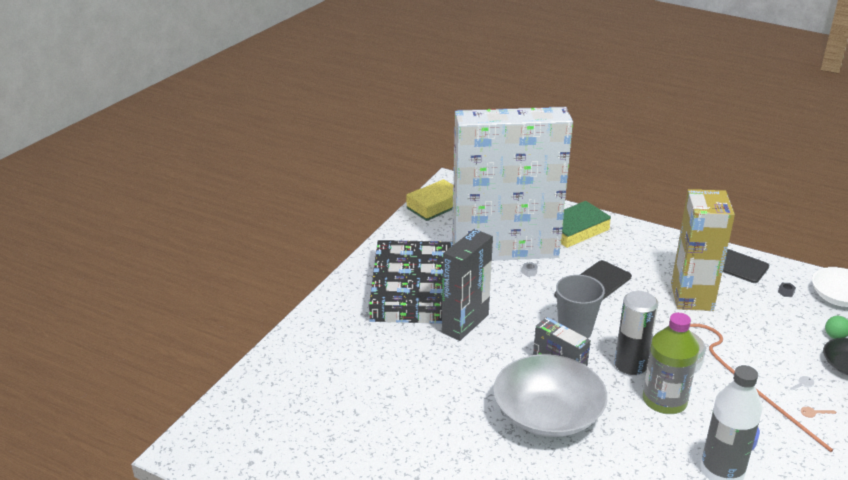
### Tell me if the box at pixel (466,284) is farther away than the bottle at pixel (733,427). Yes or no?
yes

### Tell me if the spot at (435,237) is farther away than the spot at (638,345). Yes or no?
yes

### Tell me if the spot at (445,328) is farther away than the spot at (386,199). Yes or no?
no

